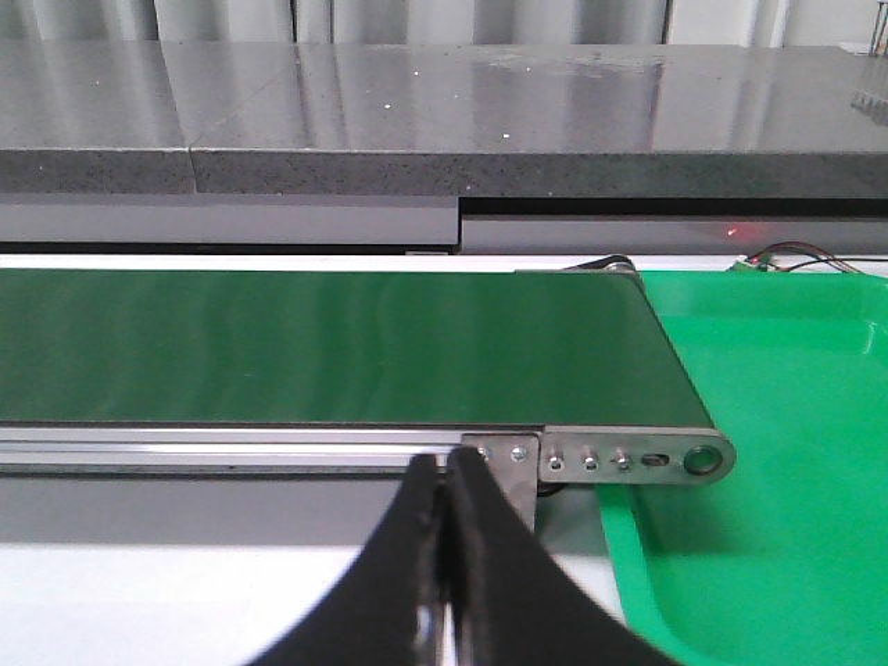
(1) Which way is the green tray at column 756, row 568 from the gripper, left or right?
[1] right
[2] left
Solution: 1
(2) Quick check: fingertips to the green tray at column 756, row 568, along the approach axis, how far?
[1] 14.6 centimeters
[2] 7.9 centimeters
Solution: 1
(3) vertical distance from gripper axis to the green tray at column 756, row 568 (end-effector frame)?
[1] up 14.0 centimeters
[2] down 14.0 centimeters
Solution: 2
